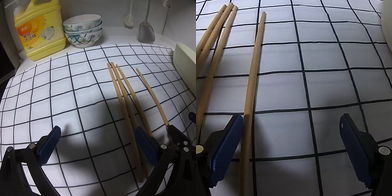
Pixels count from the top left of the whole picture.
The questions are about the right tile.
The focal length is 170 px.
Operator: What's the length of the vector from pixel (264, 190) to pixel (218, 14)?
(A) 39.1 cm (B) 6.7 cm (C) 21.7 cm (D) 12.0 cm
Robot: C
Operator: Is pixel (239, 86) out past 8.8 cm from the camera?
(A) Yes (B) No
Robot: A
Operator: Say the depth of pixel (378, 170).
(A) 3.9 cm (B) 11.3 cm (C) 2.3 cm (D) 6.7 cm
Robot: D
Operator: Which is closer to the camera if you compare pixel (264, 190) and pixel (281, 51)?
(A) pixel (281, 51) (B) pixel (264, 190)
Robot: B
